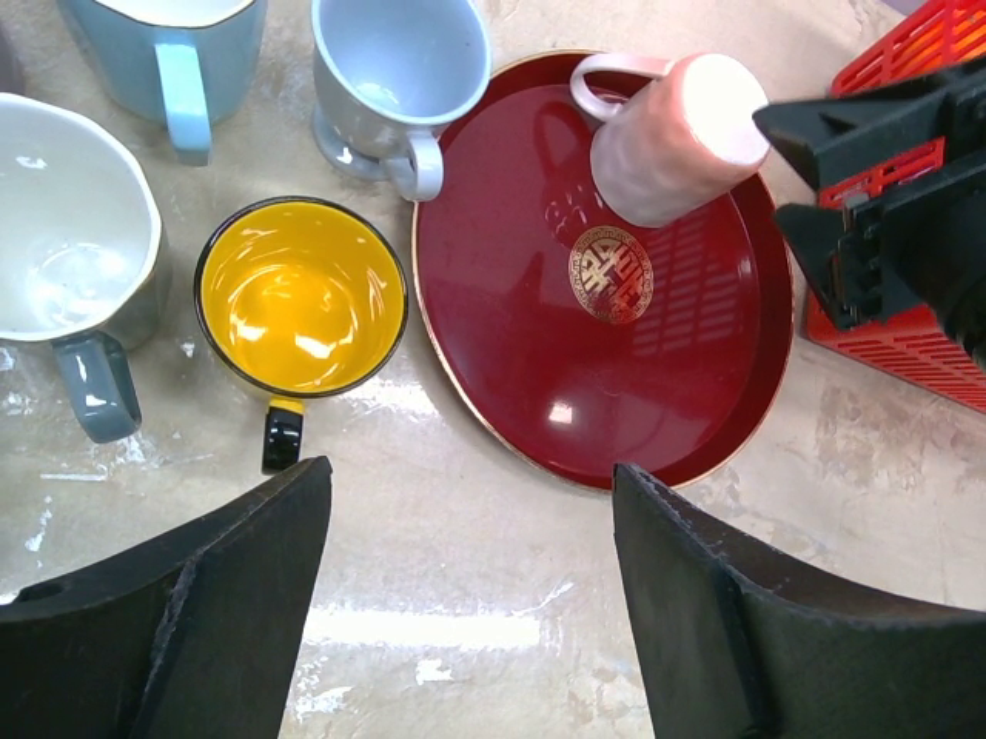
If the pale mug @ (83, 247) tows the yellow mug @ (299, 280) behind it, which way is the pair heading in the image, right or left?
left
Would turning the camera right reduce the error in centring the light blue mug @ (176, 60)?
no
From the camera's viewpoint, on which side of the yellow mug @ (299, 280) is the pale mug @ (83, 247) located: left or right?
left
